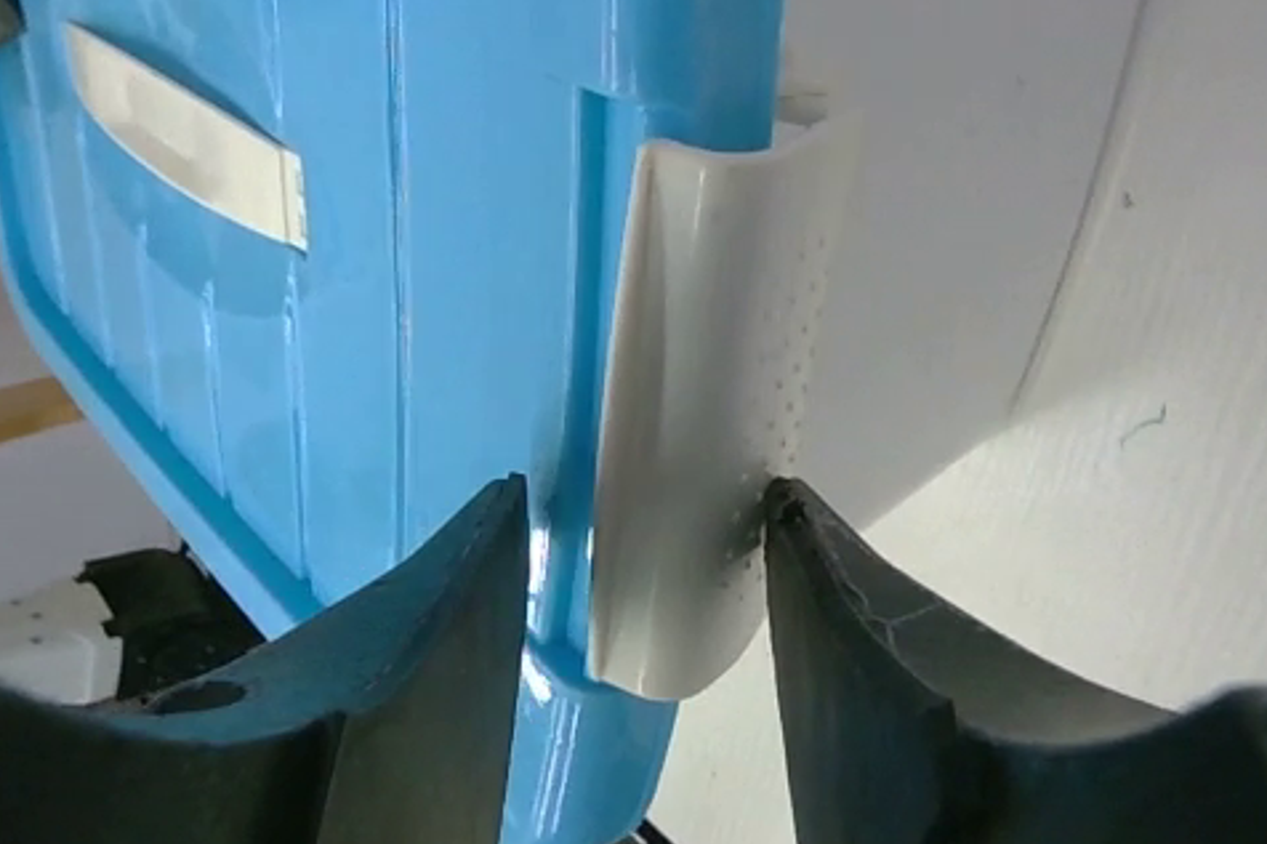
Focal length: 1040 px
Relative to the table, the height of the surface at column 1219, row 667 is 0.0 in.
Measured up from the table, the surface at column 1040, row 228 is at 0.7 in.
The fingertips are 6.9 in off the table.
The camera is 10.4 in above the table.
